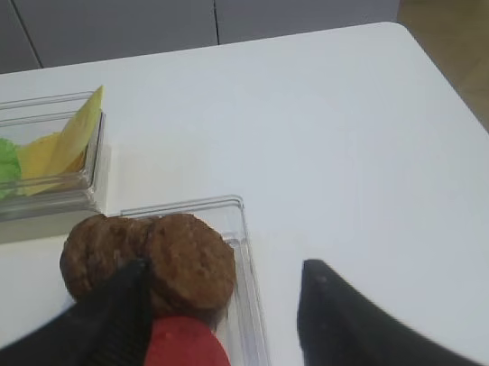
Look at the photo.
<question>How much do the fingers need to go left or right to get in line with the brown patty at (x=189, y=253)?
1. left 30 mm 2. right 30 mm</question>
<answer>1.</answer>
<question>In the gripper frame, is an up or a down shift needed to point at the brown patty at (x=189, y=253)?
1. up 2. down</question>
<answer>2.</answer>
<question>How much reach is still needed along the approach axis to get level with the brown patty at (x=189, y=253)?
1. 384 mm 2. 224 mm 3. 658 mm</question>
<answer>2.</answer>
